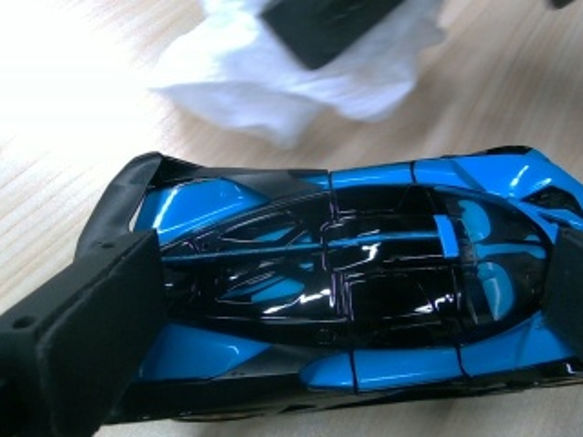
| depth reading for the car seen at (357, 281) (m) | 0.10 |
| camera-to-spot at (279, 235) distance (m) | 0.10 |
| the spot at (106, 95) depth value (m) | 0.18 |
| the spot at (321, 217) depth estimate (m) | 0.10 |
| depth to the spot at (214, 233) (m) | 0.10 |
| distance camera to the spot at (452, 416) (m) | 0.10 |
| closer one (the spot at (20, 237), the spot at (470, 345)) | spot at (470, 345) |
